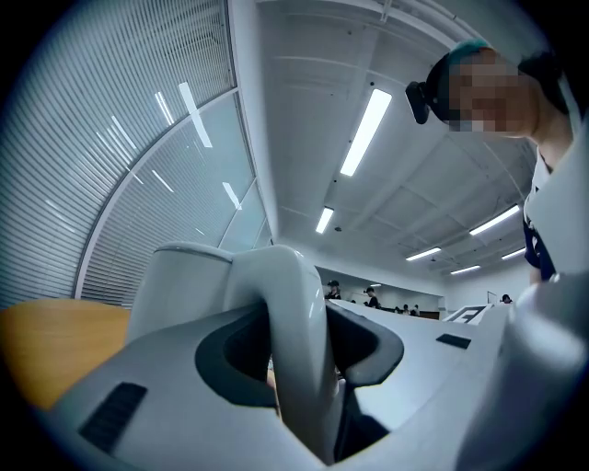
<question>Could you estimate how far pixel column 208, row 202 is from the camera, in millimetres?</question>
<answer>1014</answer>
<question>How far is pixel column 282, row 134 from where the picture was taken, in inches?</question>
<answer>79.8</answer>
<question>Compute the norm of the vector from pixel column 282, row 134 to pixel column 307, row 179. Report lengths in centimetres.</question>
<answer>116.7</answer>
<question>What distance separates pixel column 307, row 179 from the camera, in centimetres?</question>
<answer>299.2</answer>
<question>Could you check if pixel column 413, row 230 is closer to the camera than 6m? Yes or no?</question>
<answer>Yes</answer>
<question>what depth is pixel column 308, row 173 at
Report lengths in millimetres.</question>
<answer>2830</answer>
